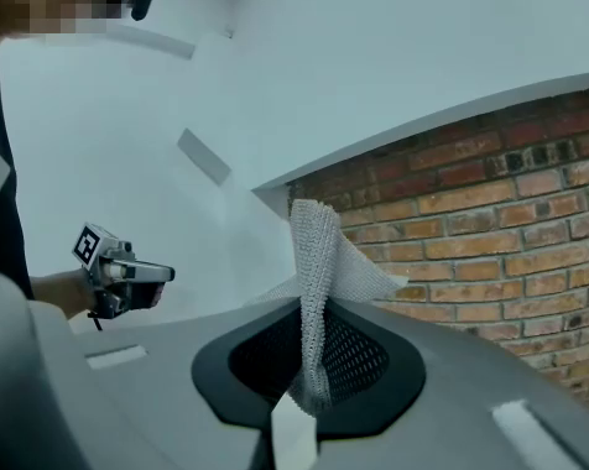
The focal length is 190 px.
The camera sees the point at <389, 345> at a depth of 5 centimeters.
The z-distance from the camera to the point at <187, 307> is 62 centimeters.
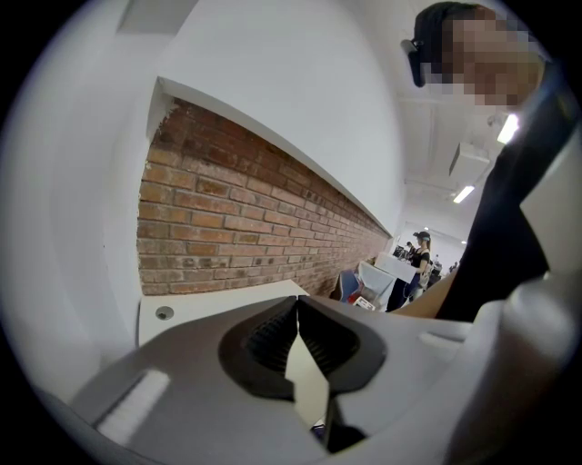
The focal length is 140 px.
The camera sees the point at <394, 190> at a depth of 182 centimeters.
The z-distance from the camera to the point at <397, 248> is 360 centimeters.
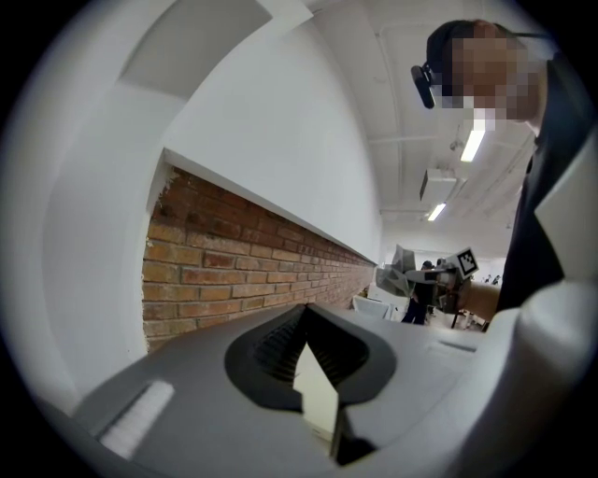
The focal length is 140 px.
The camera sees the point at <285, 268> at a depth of 74 centimeters.
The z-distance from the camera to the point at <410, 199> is 306 centimeters.
